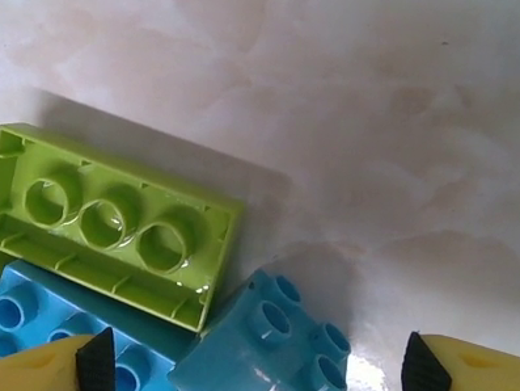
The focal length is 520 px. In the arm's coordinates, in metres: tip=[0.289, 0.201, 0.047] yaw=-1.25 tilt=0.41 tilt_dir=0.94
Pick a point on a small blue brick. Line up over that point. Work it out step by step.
Small blue brick: pixel (267, 369)
Going straight down, the gripper lands at: (282, 311)
Error right in the picture ≈ -0.001 m
Error up in the picture ≈ -0.009 m
Picture right, in the arm's axes = (cos(yaw), sin(yaw)) = (cos(-1.25), sin(-1.25)) = (0.315, -0.949)
Picture up, in the arm's axes = (-sin(yaw), cos(yaw)) = (0.949, 0.315)
Move = error right * picture right + error up * picture up = -0.001 * (0.315, -0.949) + (-0.009) * (0.949, 0.315) = (-0.009, -0.002) m
Target = tip + move = (0.289, 0.201) + (-0.009, -0.002) = (0.280, 0.199) m
Length of the move = sqrt((-0.009)^2 + (-0.002)^2) = 0.009 m
Already lined up (within 0.02 m)? 0.009 < 0.02, so yes
